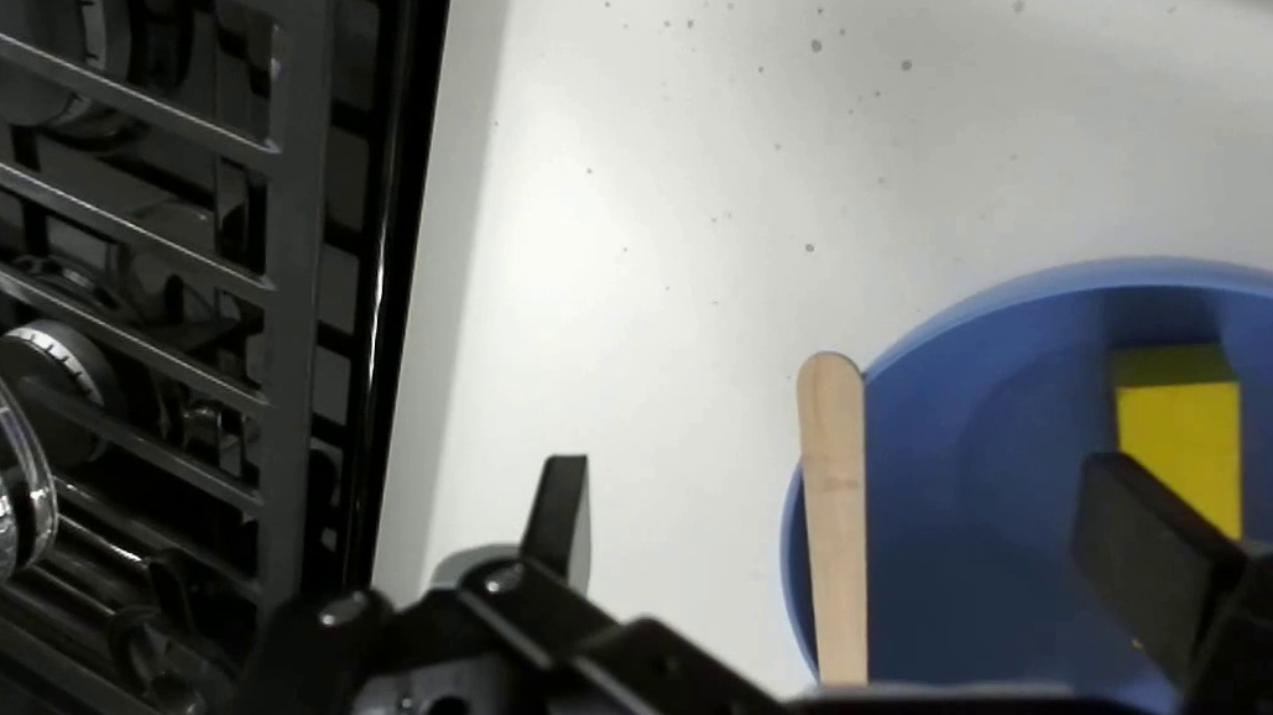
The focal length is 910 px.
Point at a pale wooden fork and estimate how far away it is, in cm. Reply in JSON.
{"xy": [830, 411], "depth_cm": 22.3}
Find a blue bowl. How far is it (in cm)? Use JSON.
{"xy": [981, 473], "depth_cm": 28.9}
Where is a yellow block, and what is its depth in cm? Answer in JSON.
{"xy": [1185, 442], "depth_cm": 23.6}
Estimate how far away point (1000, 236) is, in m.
0.261
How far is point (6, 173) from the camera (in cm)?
35.0
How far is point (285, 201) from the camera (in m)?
0.310
